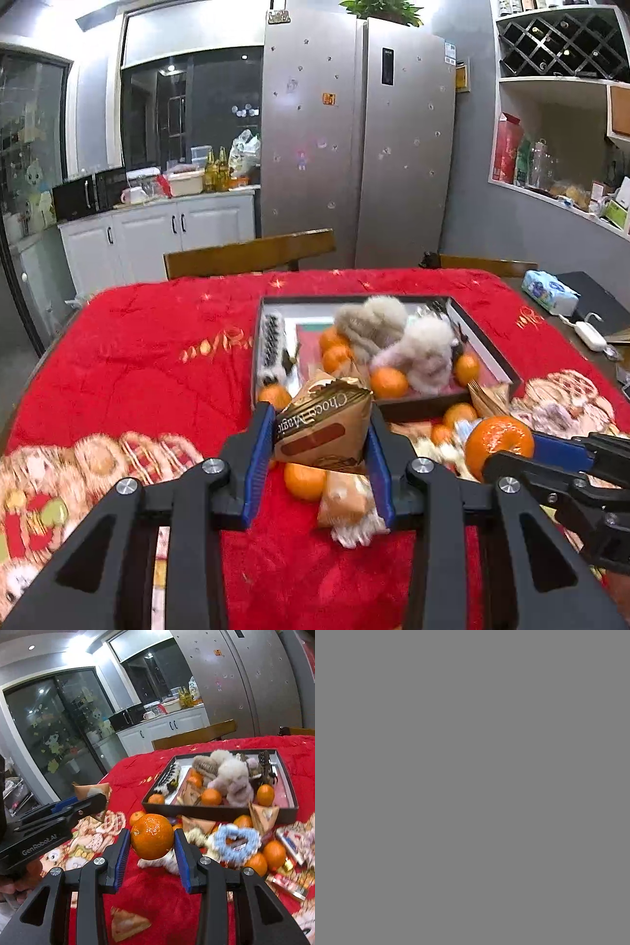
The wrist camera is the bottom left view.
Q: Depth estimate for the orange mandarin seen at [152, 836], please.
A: 10.6 cm, roughly.
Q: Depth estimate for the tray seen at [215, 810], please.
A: 23.7 cm, roughly.
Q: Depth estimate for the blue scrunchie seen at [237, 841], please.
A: 17.0 cm, roughly.
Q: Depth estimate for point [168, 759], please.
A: 55.5 cm, roughly.
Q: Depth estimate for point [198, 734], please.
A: 80.5 cm, roughly.
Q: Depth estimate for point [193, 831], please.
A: 20.2 cm, roughly.
